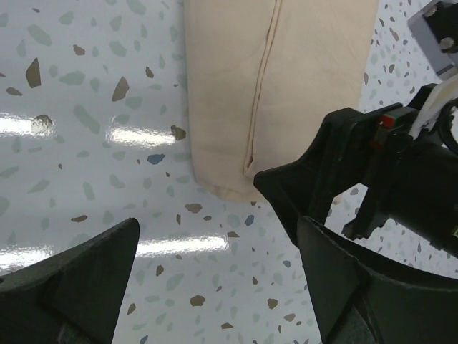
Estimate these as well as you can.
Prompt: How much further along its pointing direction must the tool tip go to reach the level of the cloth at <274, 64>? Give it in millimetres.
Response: 228

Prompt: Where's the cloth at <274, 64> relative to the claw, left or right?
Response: right

